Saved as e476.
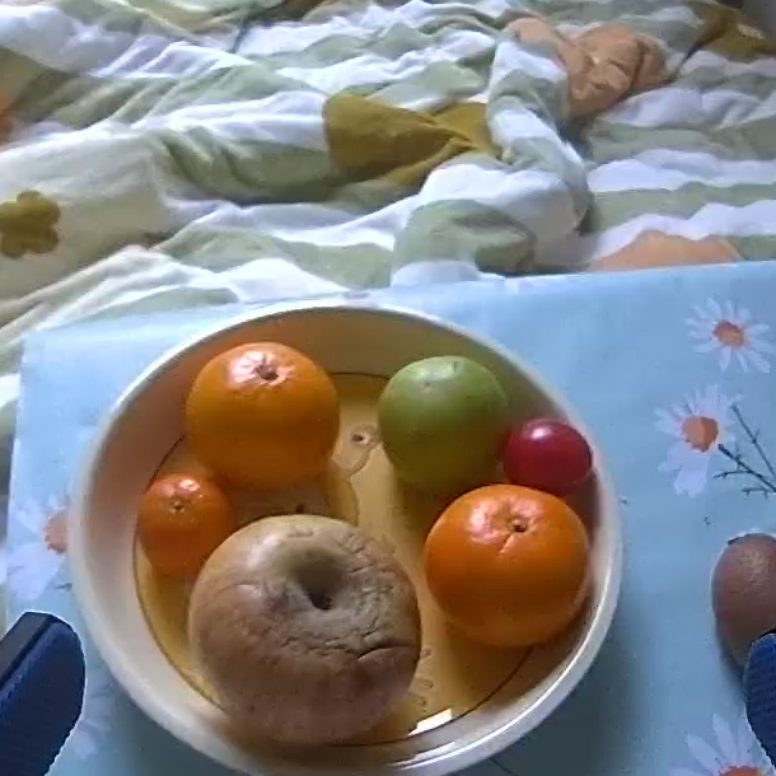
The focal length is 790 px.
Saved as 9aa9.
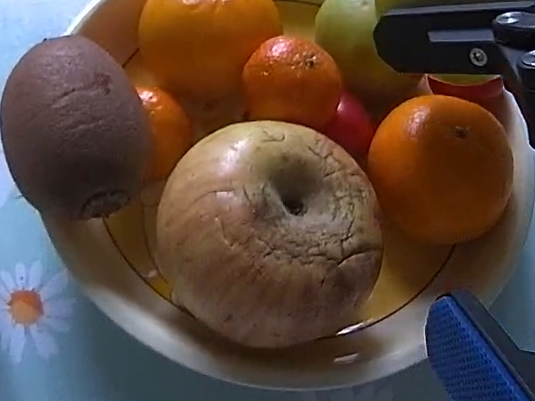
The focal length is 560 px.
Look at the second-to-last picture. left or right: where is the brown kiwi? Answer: Right.
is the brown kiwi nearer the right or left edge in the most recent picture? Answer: Left.
